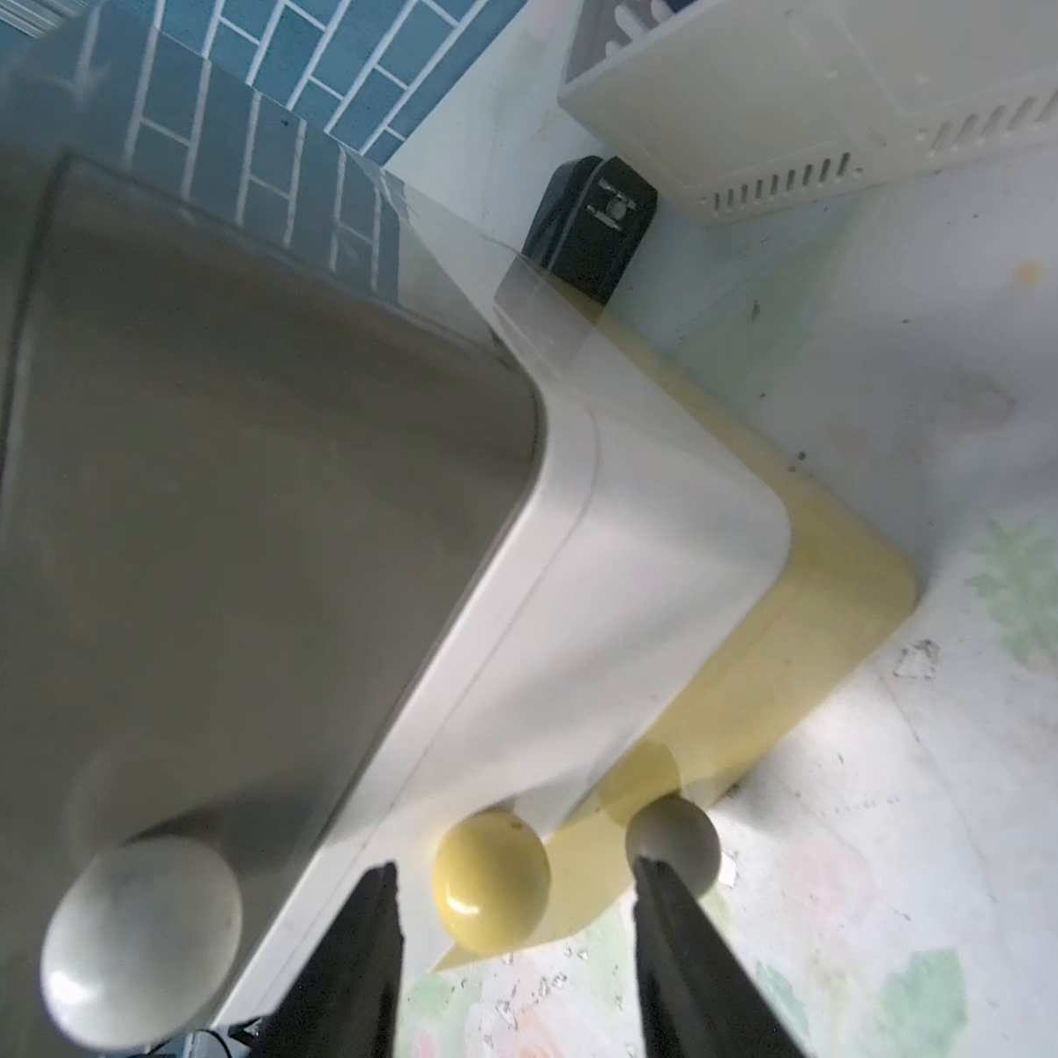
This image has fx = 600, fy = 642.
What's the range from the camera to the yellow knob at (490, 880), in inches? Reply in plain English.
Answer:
The yellow knob at (490, 880) lies at roughly 5.1 inches from the camera.
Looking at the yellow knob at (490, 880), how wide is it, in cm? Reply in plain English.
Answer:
The real width of the yellow knob at (490, 880) is roughly 2.6 centimeters.
